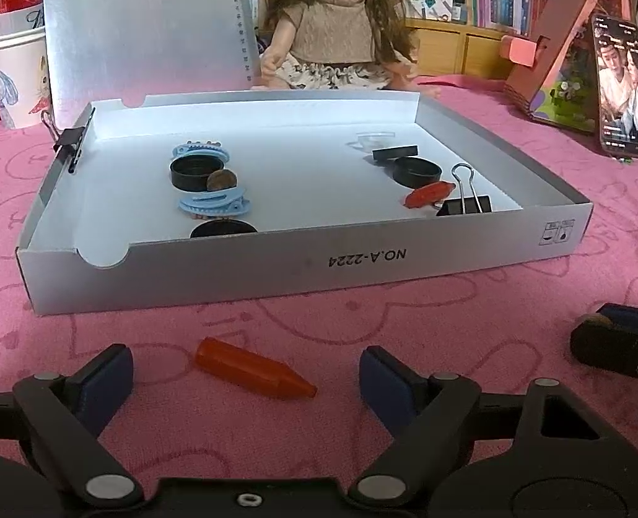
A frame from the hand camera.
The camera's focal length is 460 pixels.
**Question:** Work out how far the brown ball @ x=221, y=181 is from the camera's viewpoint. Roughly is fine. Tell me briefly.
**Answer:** 26 cm.

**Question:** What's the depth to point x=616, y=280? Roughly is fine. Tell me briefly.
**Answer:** 25 cm from the camera.

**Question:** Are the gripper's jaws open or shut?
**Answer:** Open

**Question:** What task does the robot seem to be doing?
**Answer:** Probably sorting small items into a box

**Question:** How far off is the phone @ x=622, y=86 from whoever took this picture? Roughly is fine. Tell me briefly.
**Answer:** 44 cm or so.

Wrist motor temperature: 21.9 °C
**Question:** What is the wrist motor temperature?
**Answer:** 21.9 °C

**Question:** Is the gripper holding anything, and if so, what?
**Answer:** No, it isn't holding anything

